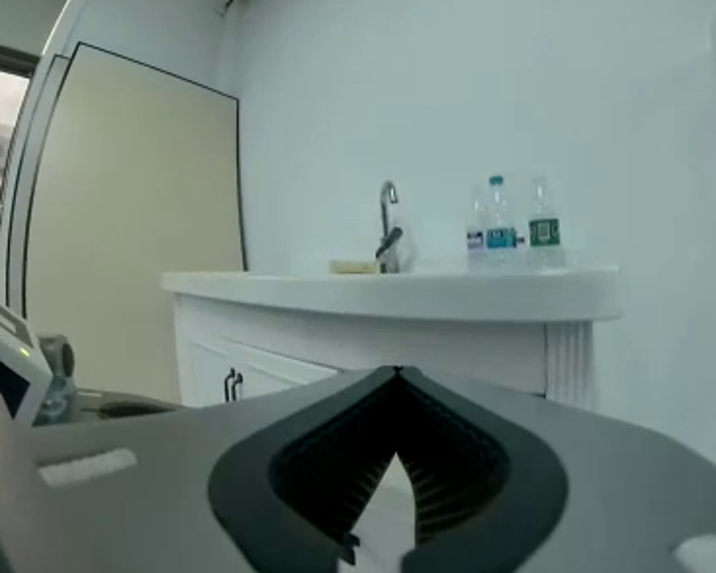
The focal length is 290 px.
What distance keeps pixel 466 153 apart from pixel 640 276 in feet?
1.799

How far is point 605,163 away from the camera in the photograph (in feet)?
1.653

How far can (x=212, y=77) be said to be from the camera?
148.9 cm

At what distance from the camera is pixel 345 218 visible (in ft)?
3.276

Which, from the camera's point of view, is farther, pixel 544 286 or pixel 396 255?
pixel 396 255

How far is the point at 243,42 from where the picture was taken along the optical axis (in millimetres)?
1426

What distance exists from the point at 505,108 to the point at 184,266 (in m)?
1.331

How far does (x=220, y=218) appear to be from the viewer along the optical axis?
1343 millimetres

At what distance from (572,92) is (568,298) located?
67.5 cm

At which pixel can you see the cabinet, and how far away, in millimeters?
(368,341), 414 millimeters

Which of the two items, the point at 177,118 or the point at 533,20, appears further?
the point at 177,118

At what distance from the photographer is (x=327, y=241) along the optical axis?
1.057 m

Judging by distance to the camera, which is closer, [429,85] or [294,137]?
[429,85]

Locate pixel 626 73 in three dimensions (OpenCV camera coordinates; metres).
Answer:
(0.654, -0.507, 0.421)

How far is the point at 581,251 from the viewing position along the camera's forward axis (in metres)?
0.570

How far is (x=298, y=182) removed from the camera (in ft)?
3.746

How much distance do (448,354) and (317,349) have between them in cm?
21.5

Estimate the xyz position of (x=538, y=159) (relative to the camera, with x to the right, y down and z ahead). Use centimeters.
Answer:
(44.9, -30.9, 60.2)
